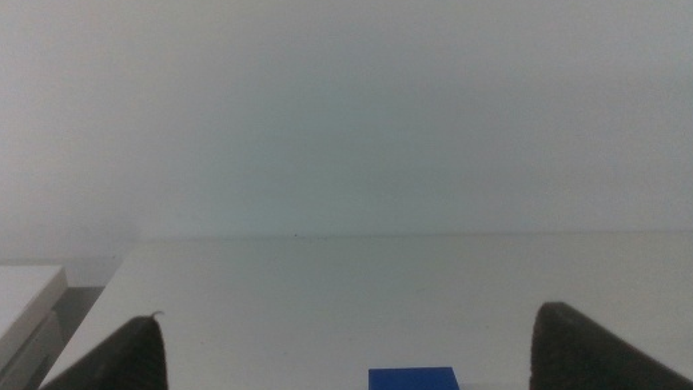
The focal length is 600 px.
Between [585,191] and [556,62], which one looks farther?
[585,191]

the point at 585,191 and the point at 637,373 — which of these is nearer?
the point at 637,373

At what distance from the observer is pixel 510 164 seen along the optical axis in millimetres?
630

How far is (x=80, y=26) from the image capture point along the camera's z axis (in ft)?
1.864

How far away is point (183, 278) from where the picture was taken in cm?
57.6

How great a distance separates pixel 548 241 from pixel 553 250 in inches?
0.82

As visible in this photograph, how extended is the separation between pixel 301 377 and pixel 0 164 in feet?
1.328

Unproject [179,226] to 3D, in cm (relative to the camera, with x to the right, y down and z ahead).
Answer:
(-18.0, 3.4, 64.7)

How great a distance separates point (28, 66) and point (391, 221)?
0.394 m

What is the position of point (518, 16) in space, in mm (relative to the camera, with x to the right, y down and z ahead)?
(161, -167, 575)

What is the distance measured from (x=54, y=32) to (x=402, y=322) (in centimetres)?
42.1

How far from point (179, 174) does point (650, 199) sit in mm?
494

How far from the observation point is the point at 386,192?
0.638 metres

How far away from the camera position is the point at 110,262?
0.662 m

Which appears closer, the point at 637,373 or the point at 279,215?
the point at 637,373

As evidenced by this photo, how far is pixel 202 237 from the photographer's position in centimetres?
65.3

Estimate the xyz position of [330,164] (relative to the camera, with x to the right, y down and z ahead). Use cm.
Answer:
(-1.7, -3.1, 62.5)

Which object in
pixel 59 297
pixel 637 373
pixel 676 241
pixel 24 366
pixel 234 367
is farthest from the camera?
pixel 676 241

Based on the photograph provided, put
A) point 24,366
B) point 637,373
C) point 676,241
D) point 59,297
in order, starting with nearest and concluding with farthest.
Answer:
point 637,373
point 24,366
point 59,297
point 676,241

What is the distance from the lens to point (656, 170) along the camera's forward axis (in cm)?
63.5

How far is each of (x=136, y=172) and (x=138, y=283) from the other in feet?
0.406

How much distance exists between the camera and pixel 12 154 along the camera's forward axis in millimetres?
613

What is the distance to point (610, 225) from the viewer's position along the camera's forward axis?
2.158 ft
